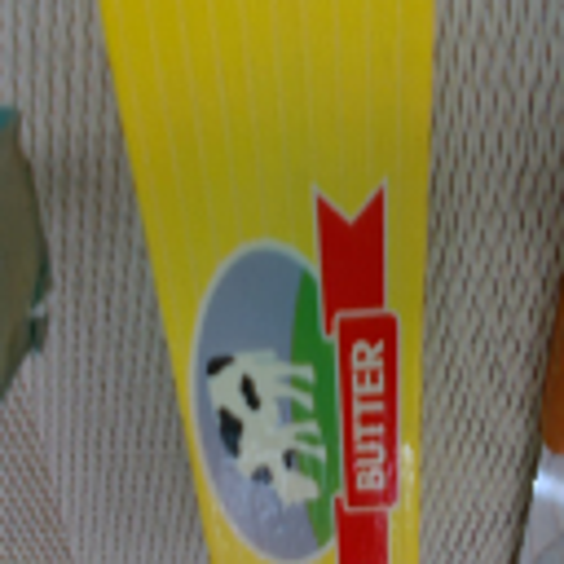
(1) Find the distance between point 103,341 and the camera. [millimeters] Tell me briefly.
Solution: Point 103,341 lies at roughly 96 millimeters from the camera.
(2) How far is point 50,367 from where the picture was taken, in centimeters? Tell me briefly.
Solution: The distance from the camera to point 50,367 is 9.7 centimeters.
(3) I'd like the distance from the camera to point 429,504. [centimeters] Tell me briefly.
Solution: From the lens, point 429,504 is about 11.3 centimeters away.
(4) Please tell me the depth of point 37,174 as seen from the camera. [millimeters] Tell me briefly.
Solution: From where the picture was taken, point 37,174 is about 84 millimeters away.
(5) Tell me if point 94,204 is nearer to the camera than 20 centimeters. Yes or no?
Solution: yes
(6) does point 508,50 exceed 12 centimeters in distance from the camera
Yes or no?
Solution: no
